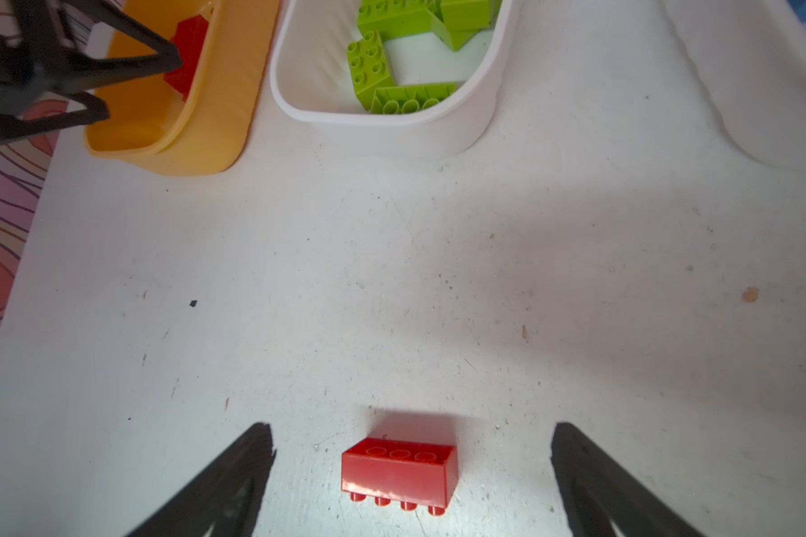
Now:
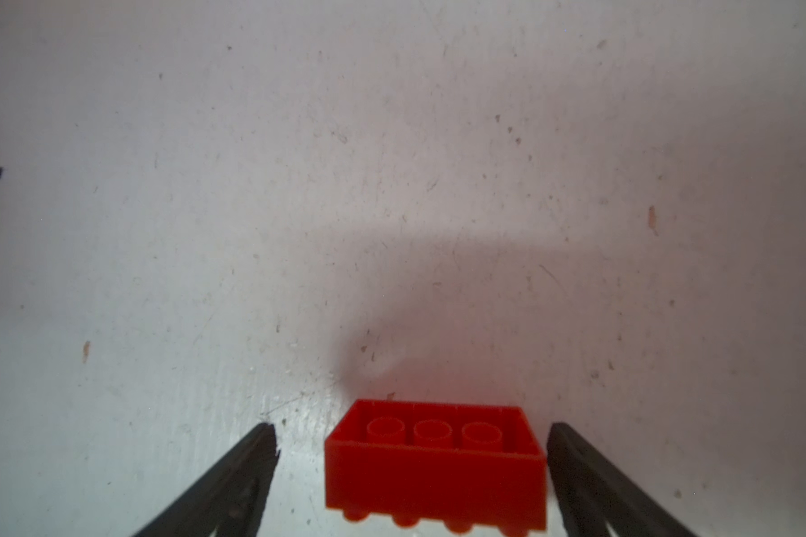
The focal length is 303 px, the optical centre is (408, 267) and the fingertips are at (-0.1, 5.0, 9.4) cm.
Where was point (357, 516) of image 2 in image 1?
[358, 499]
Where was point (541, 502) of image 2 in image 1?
[448, 492]
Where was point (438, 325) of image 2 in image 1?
[410, 393]
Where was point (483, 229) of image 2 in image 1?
[433, 337]
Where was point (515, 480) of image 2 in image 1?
[436, 479]
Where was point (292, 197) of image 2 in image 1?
[335, 318]
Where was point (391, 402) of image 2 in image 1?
[384, 439]
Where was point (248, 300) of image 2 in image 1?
[311, 375]
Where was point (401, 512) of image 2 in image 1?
[380, 496]
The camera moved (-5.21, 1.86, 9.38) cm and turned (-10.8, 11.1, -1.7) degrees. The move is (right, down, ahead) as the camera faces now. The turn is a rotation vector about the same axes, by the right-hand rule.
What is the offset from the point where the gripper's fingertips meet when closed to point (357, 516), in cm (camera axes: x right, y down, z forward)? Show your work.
Same point in image 1: (358, 499)
Lens distortion: small, but non-square pixels can throw off triangulation
Depth: about 9.2 cm
Right of the camera: about -1.6 cm
Down from the camera: about 7.1 cm
From the fingertips = (right, down, depth) - fingertips = (-1.6, 7.1, 9.2) - (-0.1, 5.0, 9.4) = (-1.5, 2.1, -0.2) cm
Would closing now pinch that exact spot? maybe
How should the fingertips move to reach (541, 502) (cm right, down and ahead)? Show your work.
Same point in image 1: (448, 492)
Lens distortion: small
Corrected for the turn = (448, 492) rotated by (10.8, -11.1, 1.7) degrees = (383, 413)
Disparity in x = 383 - 541 = -158 px
Pixels from centre = 383 - 408 = -25 px
Depth = (focal length * move right - pixels from centre * move ahead) / disparity = (303 * (-5.21) - (-25) * 9.38) / (-158) = (-1578.63 - (-234.5)) / (-158) = -1344.13 / (-158) = 8.5 cm
Right of the camera: about 3.7 cm
Down from the camera: about 6.2 cm
From the fingertips = (right, down, depth) - fingertips = (3.7, 6.2, 8.5) - (-0.1, 5.0, 9.4) = (3.8, 1.2, -0.9) cm
Would closing now pinch that exact spot? maybe
